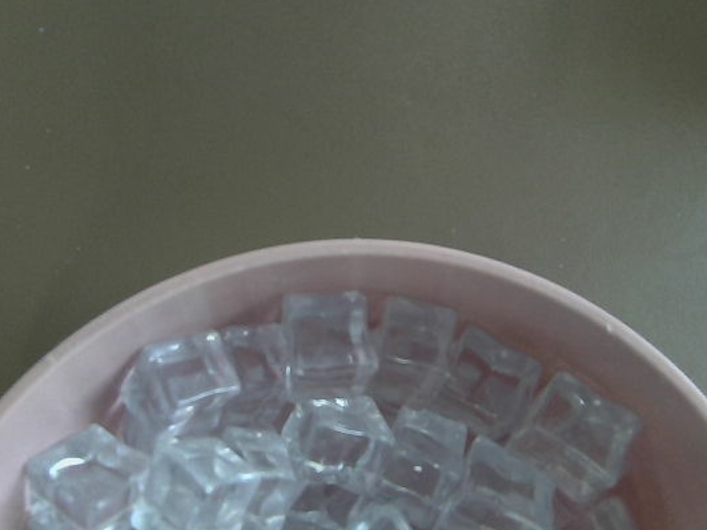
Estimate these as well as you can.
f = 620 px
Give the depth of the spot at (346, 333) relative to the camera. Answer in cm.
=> 16.8
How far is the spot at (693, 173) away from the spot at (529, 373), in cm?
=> 13.6
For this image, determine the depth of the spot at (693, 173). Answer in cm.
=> 25.0
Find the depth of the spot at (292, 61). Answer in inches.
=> 9.5
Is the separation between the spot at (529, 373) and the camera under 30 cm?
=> Yes.
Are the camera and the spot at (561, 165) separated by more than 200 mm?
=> Yes.
